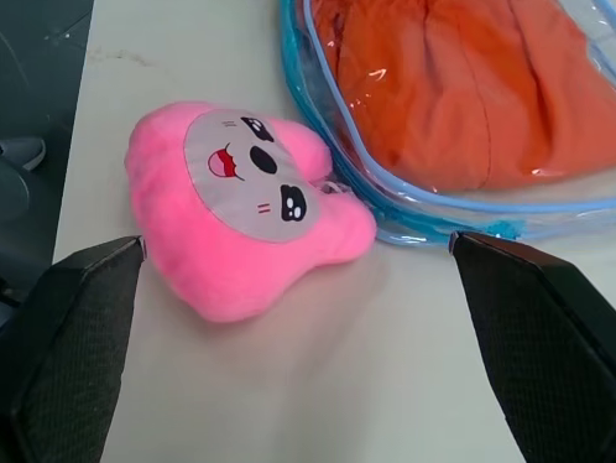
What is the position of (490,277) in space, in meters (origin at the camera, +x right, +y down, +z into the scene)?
(0.032, 0.008, 0.089)

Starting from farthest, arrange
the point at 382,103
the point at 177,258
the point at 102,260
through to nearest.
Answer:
the point at 382,103 → the point at 177,258 → the point at 102,260

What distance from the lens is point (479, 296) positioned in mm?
93

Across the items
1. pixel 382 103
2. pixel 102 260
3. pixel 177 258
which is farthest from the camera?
pixel 382 103

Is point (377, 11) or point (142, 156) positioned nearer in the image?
point (142, 156)

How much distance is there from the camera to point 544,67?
0.26m

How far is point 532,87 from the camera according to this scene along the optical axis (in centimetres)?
25.5

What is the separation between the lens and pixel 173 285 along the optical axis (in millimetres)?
174

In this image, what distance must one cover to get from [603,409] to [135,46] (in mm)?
300

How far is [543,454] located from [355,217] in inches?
5.24

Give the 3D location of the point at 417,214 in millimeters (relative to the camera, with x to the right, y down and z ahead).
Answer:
(47, -7, 217)

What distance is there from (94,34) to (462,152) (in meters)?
0.23

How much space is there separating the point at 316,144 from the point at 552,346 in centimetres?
16.0

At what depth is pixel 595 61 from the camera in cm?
30.4

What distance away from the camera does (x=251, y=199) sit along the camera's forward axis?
6.81 inches

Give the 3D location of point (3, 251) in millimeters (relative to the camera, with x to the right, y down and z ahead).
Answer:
(-233, 16, 361)

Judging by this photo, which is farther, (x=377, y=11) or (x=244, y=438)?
(x=377, y=11)

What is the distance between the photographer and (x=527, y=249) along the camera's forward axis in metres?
0.09

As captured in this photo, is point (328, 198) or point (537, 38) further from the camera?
point (537, 38)

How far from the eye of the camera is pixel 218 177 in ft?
0.56

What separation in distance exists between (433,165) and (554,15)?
136mm

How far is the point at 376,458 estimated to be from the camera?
0.18 metres

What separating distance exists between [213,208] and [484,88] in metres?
0.17
